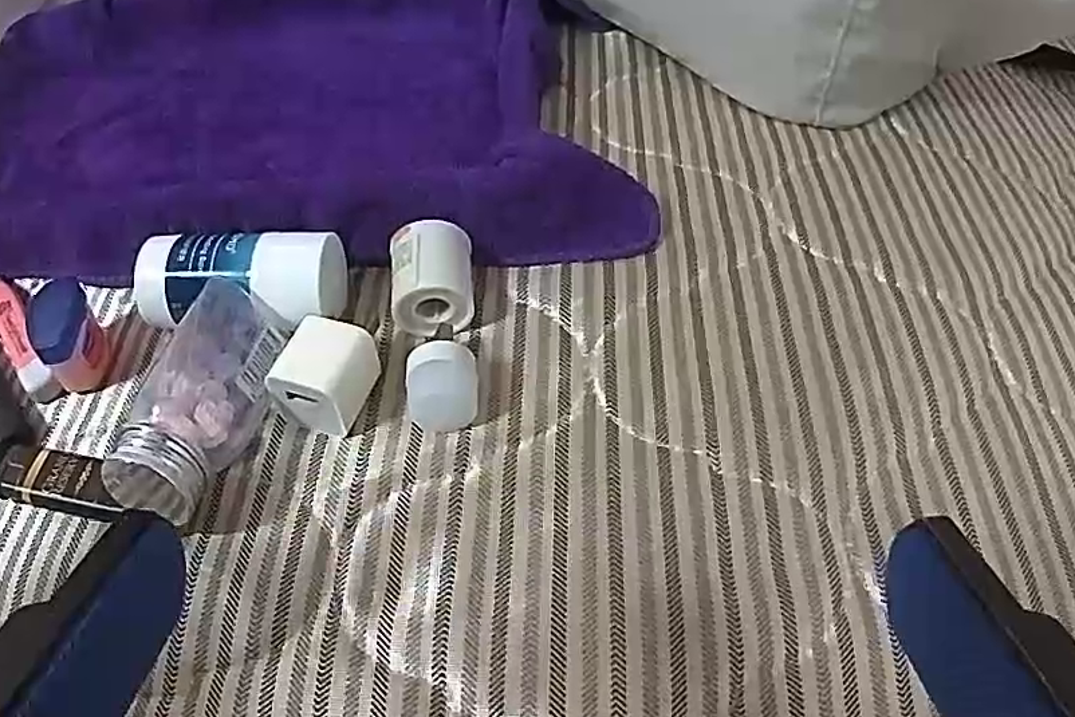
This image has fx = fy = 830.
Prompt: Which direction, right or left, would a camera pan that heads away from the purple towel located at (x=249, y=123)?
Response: right

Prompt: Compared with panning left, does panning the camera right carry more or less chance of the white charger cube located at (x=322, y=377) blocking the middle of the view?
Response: less

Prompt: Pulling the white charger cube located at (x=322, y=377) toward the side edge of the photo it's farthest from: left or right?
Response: right

